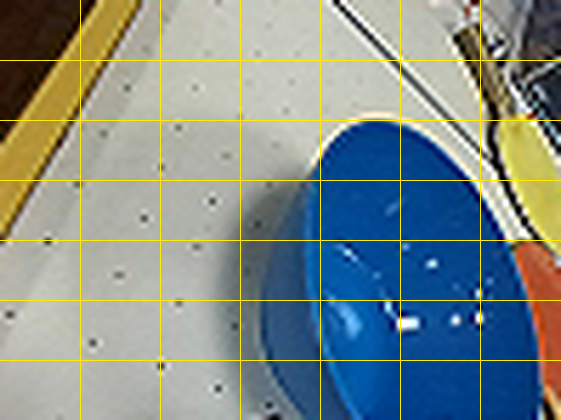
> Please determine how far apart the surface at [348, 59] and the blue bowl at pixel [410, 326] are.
19.0 cm
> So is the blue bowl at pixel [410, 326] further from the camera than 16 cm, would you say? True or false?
true
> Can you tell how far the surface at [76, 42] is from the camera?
19.9 cm
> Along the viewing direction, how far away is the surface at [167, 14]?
25.8 cm
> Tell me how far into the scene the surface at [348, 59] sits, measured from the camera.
35.6 cm
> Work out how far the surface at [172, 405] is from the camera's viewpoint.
18.9 cm
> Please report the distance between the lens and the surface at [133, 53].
23.6 cm
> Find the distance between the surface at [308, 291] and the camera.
15.5 cm
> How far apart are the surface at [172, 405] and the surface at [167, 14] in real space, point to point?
17.8 cm
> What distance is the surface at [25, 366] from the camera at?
16.6 cm
